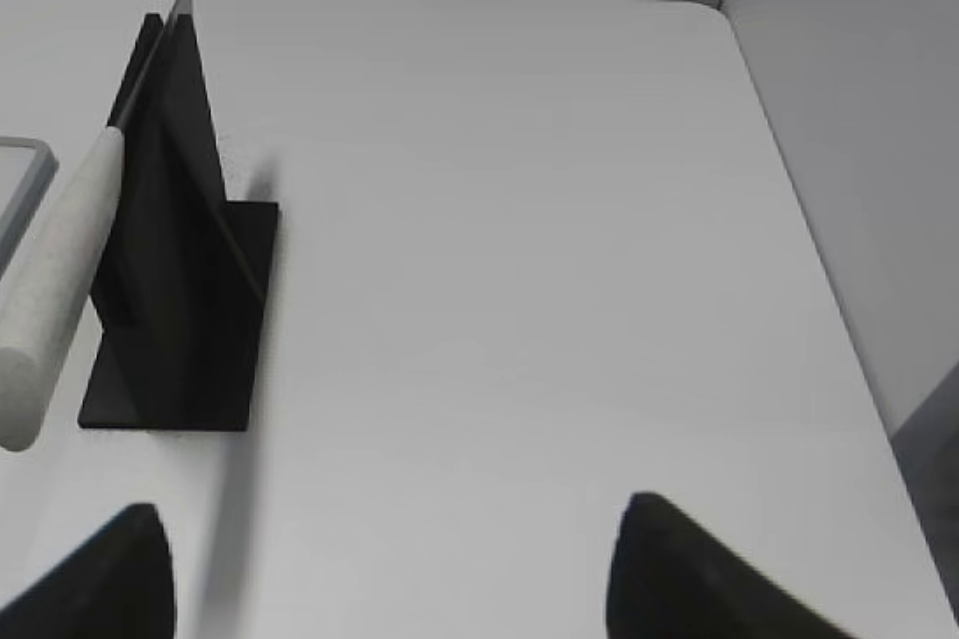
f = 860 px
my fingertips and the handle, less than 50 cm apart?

yes

